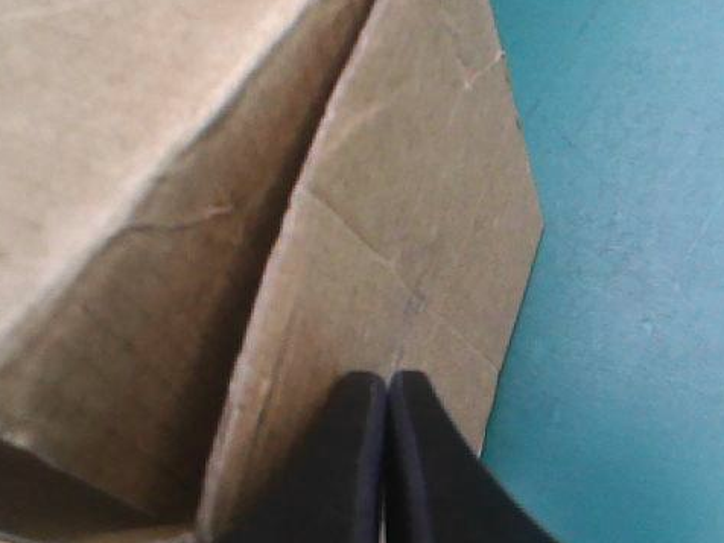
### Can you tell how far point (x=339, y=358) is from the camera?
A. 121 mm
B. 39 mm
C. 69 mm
A

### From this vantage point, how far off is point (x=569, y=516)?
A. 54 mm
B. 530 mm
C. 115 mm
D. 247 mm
D

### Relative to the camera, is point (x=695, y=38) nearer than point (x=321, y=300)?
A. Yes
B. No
B

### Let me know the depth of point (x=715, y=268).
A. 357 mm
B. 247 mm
B

